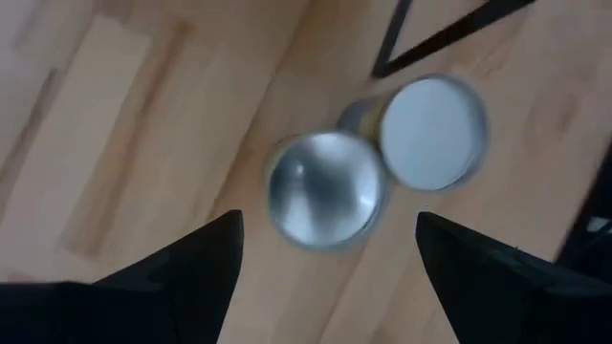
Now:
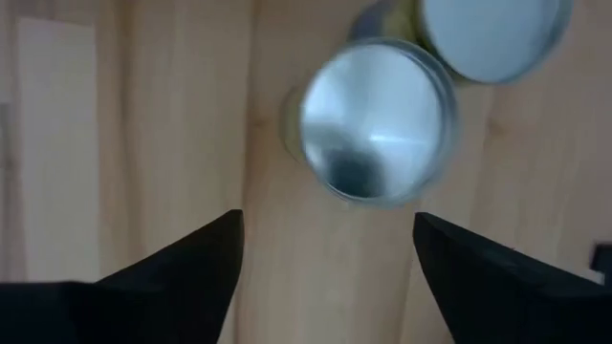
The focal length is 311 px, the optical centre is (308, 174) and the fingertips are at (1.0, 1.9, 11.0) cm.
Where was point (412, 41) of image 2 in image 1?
[370, 142]
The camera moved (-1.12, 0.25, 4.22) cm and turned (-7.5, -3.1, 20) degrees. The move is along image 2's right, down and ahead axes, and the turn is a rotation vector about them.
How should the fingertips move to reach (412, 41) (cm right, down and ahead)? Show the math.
Match in image 1: (370, 142)
Lens distortion: small
With the camera's turn undone = (370, 142) rotated by (7.5, 3.1, -20) degrees = (367, 77)
Parallax in x = 367 - 412 = -45 px
Pixels from centre = 367 - 308 = 59 px
Depth = (focal length * move right - pixels from centre * move ahead) / parallax = (311 * (-1.12) - 59 * 4.22) / (-45) = (-348.32 - 248.98) / (-45) = -597.3 / (-45) = 13.3 cm
Right of the camera = (x - centre x) * depth / focal length = (412 - 308) * 13.3 / 311 = 4.4 cm
Down from the camera = (y - centre y) * depth / focal length = (41 - 174) * 13.3 / 311 = -5.7 cm
From the fingertips = (right, down, depth) - fingertips = (4.4, -5.7, 13.3) - (1.0, 1.9, 11.0) = (3.4, -7.6, 2.3) cm
Between the fingers? no
